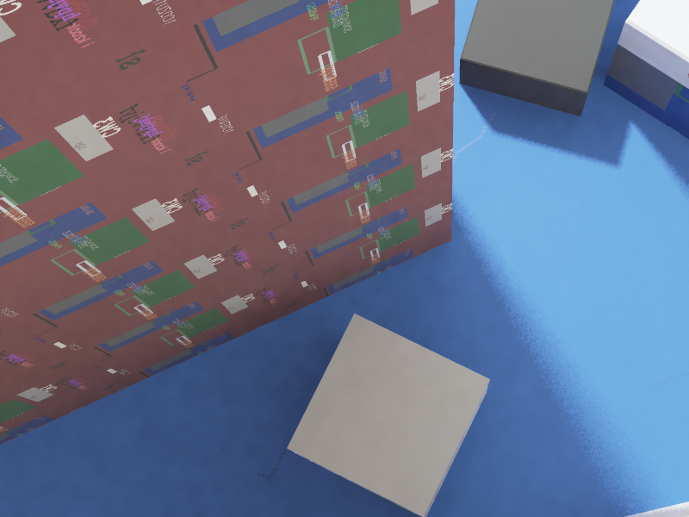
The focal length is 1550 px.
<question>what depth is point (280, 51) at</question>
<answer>Approximately 8.7 inches.</answer>
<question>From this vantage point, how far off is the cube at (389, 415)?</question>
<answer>Approximately 14.9 inches.</answer>
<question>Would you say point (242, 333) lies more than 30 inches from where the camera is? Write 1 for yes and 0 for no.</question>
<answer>0</answer>
